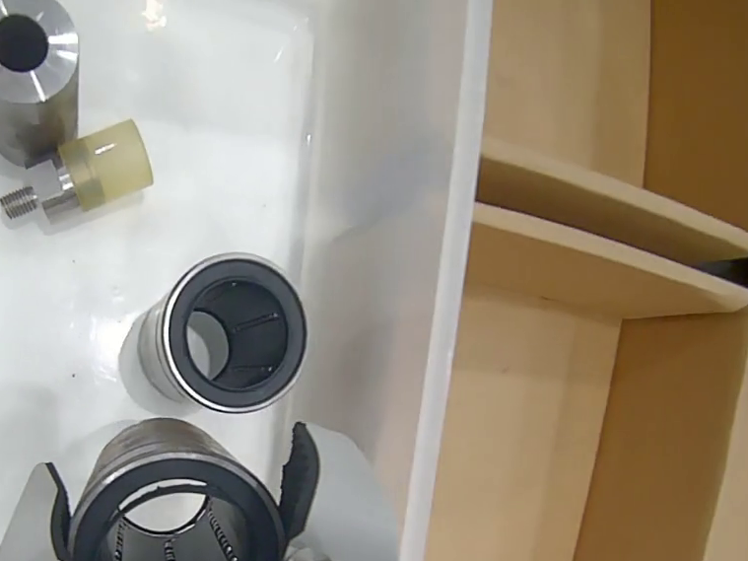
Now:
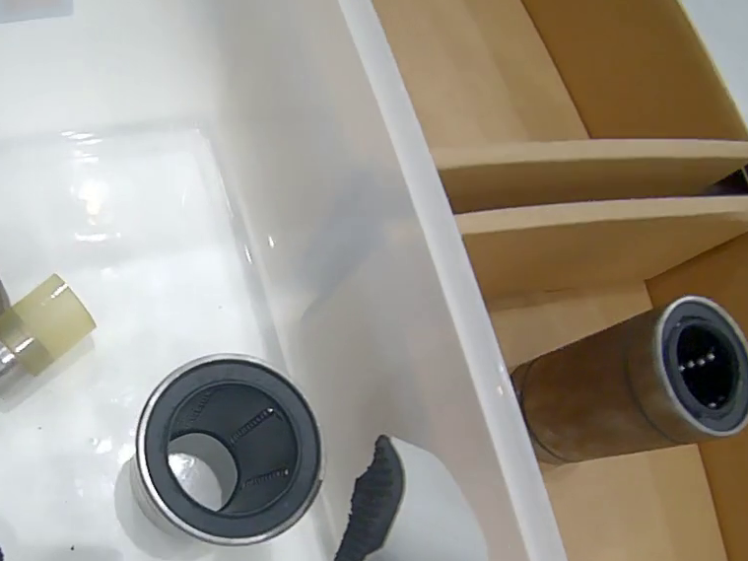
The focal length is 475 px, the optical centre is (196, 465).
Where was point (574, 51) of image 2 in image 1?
[671, 84]
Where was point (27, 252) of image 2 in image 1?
[106, 83]
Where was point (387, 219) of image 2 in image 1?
[426, 193]
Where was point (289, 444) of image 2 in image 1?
[279, 348]
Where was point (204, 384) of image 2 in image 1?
[232, 275]
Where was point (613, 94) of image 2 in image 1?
[683, 141]
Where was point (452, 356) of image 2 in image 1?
[425, 324]
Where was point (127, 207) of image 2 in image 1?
[213, 72]
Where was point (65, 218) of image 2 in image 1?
[152, 61]
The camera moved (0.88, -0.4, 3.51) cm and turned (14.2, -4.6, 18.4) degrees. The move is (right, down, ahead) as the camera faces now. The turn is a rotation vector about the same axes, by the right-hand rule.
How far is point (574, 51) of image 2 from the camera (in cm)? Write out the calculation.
In image 1: (671, 84)
Lens distortion: too large to triangulate
Depth by eye ≈ 24.0 cm
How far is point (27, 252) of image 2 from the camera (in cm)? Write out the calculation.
In image 1: (106, 83)
Lens distortion: too large to triangulate
Depth by eye ≈ 19.7 cm
